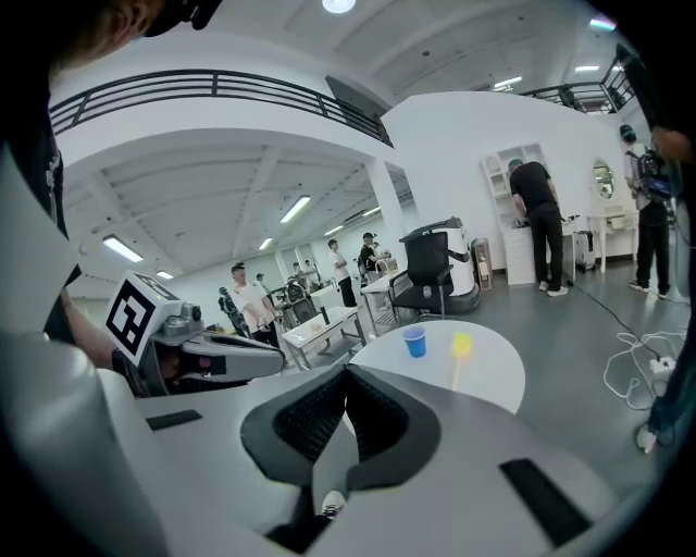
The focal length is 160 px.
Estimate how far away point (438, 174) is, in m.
2.287
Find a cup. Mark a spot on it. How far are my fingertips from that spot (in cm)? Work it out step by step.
Where the fingertips would meet: at (337, 361), depth ≈ 10.7 cm
Cup: at (414, 343), depth ≈ 43.5 cm
Forward = object depth - fingertip depth = 43.5 - 10.7 = 32.8 cm
Right of the fingertips ≈ 19.8 cm
Down from the fingertips ≈ 11.4 cm
Straight-line distance = √(forward² + right² + down²) = √(32.8² + 19.8² + 11.4²) = 40.0 cm
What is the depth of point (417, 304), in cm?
136.9
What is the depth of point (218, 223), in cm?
273.8
